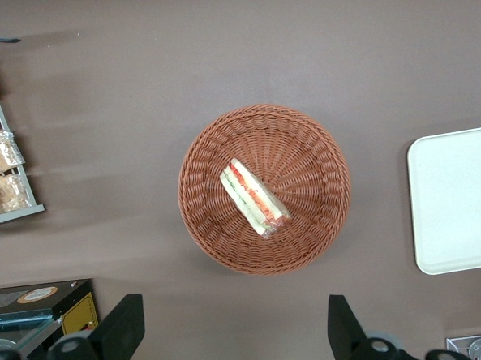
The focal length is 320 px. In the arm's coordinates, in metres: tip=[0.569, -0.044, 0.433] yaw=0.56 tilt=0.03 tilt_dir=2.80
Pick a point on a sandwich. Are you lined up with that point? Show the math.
Sandwich: at (254, 198)
Where the gripper would land: (257, 203)
Gap right in the image ≈ -0.005 m
Gap up in the image ≈ 0.007 m
Image right, in the arm's axes = (cos(yaw), sin(yaw)) = (cos(0.56), sin(0.56)) = (0.847, 0.531)
Image up, in the arm's axes = (-sin(yaw), cos(yaw)) = (-0.531, 0.847)
Move = gap right · image right + gap up · image up = -0.005 · (0.847, 0.531) + 0.007 · (-0.531, 0.847) = (-0.008, 0.003) m
New position = tip + move = (0.569, -0.044) + (-0.008, 0.003) = (0.561, -0.041) m
Distance to move = √((-0.008)² + 0.003²) = 0.009 m
Lined up (within 0.02 m)? 0.009 < 0.02, so yes
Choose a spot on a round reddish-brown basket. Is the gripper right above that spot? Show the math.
Round reddish-brown basket: at (308, 162)
Where the gripper would land: (257, 203)
Gap right in the image ≈ 0.090 m
Gap up in the image ≈ 0.059 m
Image right, in the arm's axes = (cos(yaw), sin(yaw)) = (cos(0.56), sin(0.56)) = (0.847, 0.531)
Image up, in the arm's axes = (-sin(yaw), cos(yaw)) = (-0.531, 0.847)
Move = gap right · image right + gap up · image up = 0.090 · (0.847, 0.531) + 0.059 · (-0.531, 0.847) = (0.045, 0.098) m
New position = tip + move = (0.569, -0.044) + (0.045, 0.098) = (0.614, 0.054) m
Distance to move = √(0.045² + 0.098²) = 0.108 m
Lined up (within 0.02 m)? 0.108 ≥ 0.02, so no
